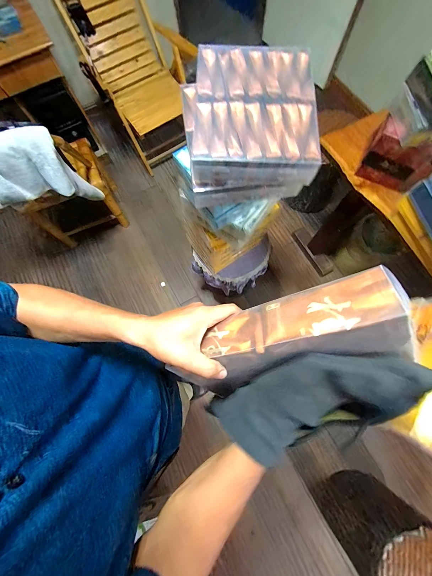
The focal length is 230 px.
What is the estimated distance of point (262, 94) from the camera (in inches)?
16.58

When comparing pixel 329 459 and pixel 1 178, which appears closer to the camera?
pixel 1 178

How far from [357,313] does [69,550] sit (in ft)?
1.038

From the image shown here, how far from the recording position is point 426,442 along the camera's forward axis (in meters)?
0.334

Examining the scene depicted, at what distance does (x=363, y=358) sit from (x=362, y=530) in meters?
1.225

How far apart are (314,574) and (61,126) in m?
2.909

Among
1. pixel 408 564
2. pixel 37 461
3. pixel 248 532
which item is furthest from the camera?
pixel 248 532

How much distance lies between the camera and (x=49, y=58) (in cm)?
112.1

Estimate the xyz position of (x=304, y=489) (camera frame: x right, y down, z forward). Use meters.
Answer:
(0.501, 1.134, 1.290)

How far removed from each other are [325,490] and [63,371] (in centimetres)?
148.5

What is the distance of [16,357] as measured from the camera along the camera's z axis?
9.52 inches

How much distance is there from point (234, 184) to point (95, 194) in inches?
40.83

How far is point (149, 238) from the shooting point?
1.743 m

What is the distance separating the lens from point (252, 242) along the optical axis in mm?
1003

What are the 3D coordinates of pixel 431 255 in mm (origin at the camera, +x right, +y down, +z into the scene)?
(641, -97, 681)

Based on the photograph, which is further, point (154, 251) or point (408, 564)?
point (154, 251)

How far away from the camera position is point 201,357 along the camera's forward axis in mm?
274

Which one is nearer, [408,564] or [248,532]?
[408,564]

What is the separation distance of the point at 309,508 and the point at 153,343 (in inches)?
62.18

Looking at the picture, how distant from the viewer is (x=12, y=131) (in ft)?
2.512

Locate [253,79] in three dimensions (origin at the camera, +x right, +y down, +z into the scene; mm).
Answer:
(70, -387, 427)

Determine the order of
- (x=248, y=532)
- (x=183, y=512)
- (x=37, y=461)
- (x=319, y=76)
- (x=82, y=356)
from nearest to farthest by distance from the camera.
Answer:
(x=37, y=461) < (x=183, y=512) < (x=82, y=356) < (x=248, y=532) < (x=319, y=76)

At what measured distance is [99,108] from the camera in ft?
6.183
